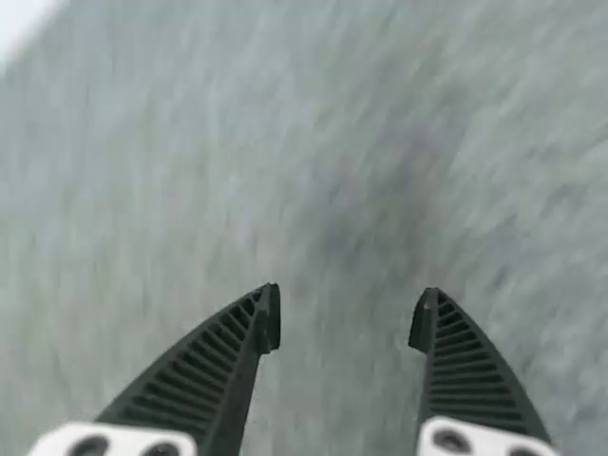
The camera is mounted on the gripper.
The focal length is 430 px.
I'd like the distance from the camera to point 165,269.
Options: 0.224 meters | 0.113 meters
0.224 meters
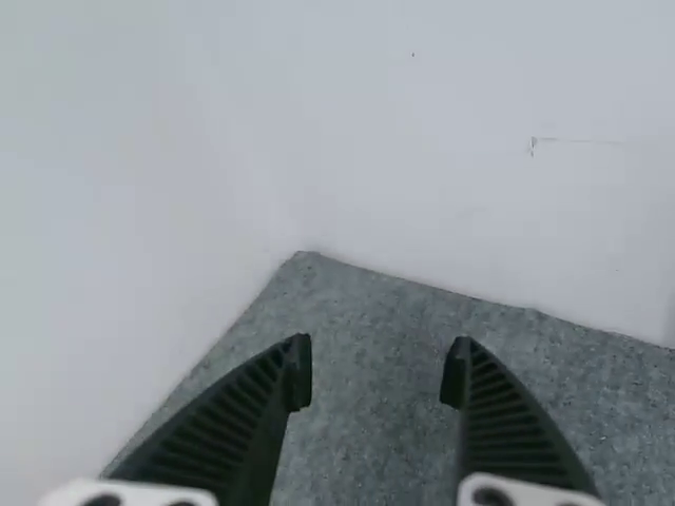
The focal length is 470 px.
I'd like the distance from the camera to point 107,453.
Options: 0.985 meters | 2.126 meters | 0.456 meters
0.456 meters
